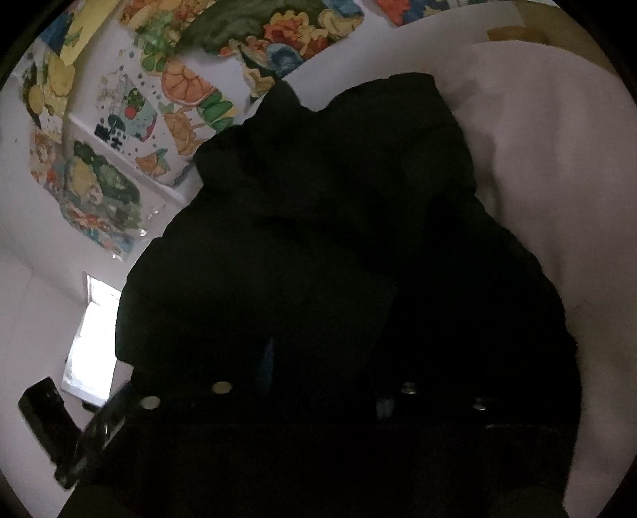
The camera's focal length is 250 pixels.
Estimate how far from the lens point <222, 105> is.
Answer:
31.5 cm
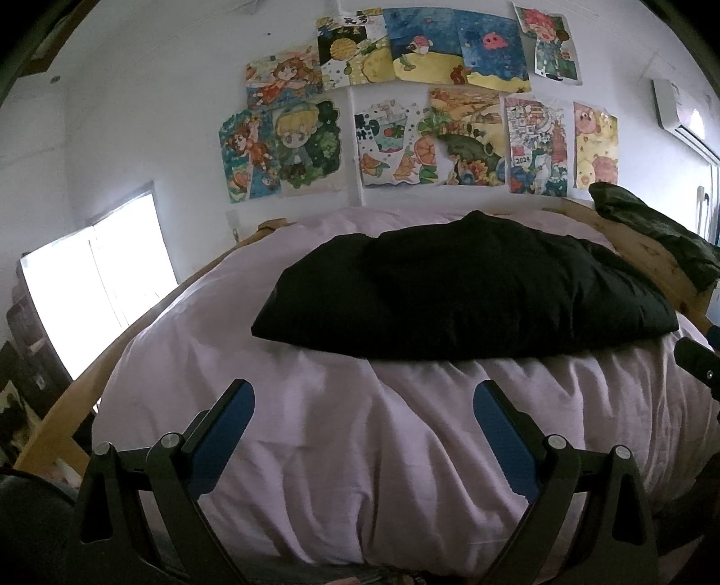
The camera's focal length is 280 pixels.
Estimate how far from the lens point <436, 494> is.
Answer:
16.2 cm
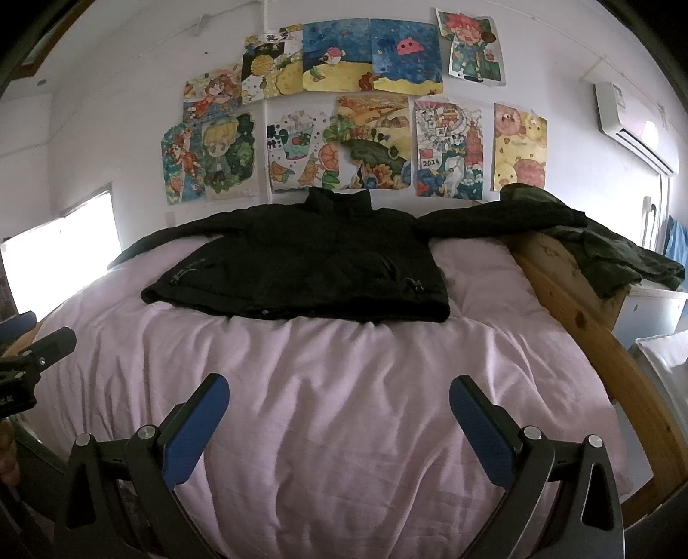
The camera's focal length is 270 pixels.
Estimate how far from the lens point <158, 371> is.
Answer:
22.6 cm
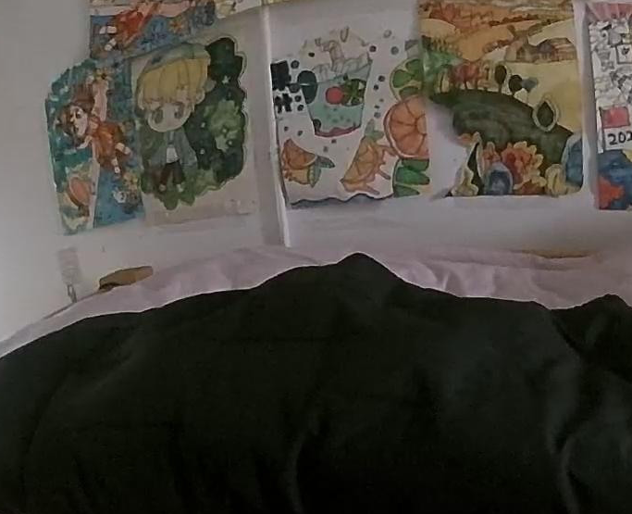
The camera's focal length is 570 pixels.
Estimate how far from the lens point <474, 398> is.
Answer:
23.0 cm
